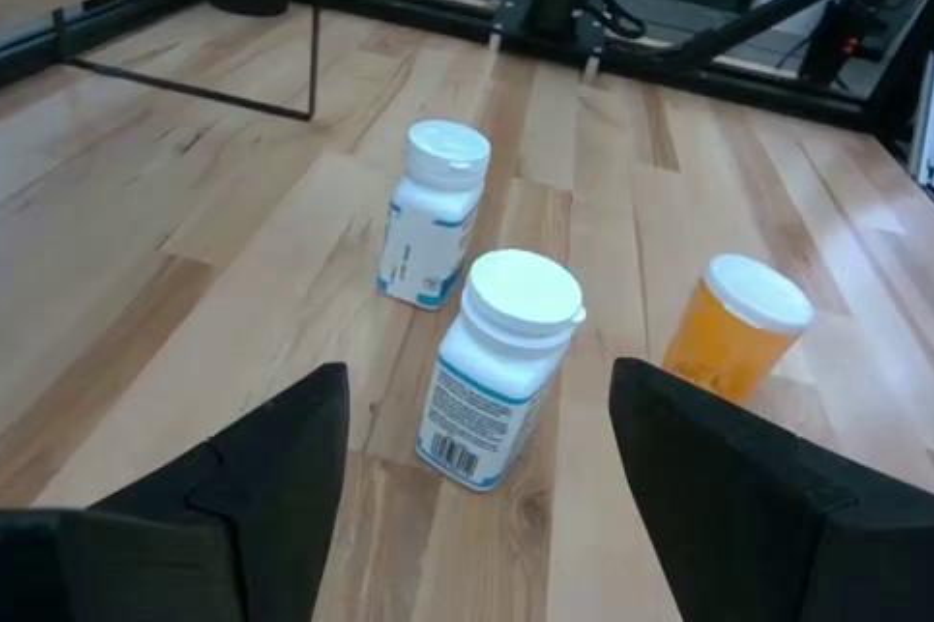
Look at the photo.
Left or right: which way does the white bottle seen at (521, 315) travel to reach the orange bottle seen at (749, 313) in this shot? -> Right
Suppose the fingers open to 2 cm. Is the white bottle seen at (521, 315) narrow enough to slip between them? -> No
